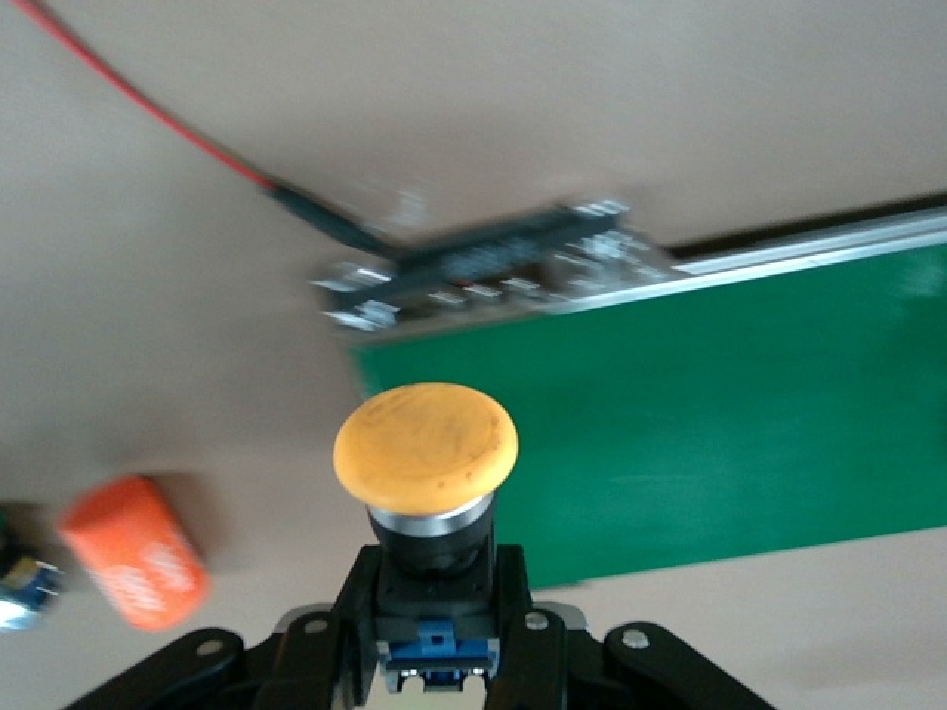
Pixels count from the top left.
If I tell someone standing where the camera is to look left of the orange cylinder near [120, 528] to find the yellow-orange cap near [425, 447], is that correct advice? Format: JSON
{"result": "no"}

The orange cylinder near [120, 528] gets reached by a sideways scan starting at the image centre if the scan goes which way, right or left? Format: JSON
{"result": "left"}

